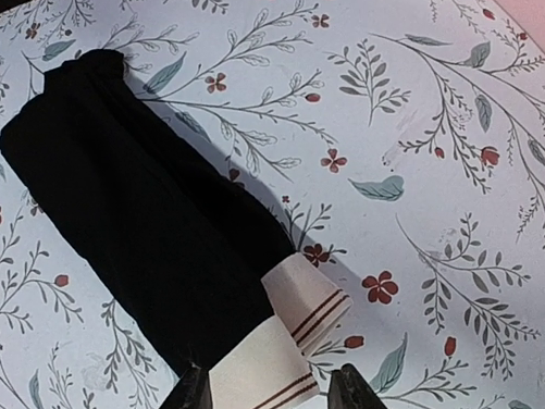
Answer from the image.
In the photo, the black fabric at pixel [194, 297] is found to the left of the gripper.
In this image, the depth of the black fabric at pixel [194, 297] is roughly 16 cm.
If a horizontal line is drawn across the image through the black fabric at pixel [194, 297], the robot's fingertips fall below it.
